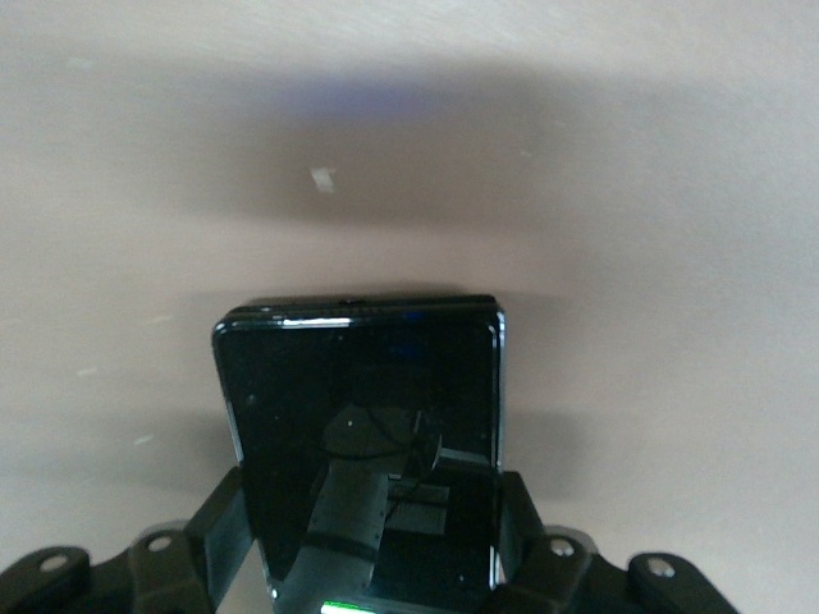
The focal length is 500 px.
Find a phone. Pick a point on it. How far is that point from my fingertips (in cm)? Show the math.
Where the fingertips would meet: pixel (380, 489), depth ~ 16.4 cm
Phone: pixel (346, 389), depth ~ 12.3 cm
Ahead = object depth - fingertip depth = 12.3 - 16.4 = -4.1 cm
Right of the fingertips ~ -0.6 cm
Down from the fingertips ~ -4.0 cm
Total distance = sqrt(ahead**2 + right**2 + down**2) = sqrt((-4.1)**2 + (-0.6)**2 + (-4.0)**2) = 5.8 cm
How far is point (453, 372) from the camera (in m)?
0.120
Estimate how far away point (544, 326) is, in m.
0.132
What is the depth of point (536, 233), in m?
0.122
